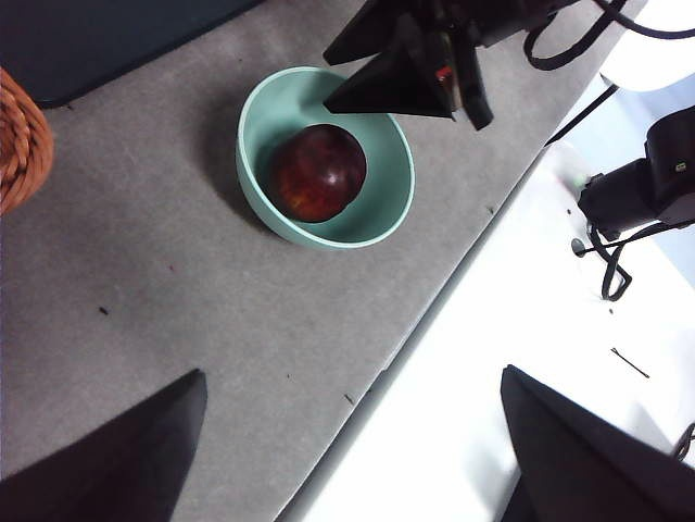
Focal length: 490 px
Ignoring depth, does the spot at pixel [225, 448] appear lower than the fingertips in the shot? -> Yes.
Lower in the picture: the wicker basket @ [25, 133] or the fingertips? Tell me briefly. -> In the picture, the fingertips appear lower than the wicker basket @ [25, 133].
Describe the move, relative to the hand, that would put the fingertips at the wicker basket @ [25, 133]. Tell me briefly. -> Travel 0.146 m left, 0.048 m up and 0.119 m forward.
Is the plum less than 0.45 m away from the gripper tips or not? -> yes
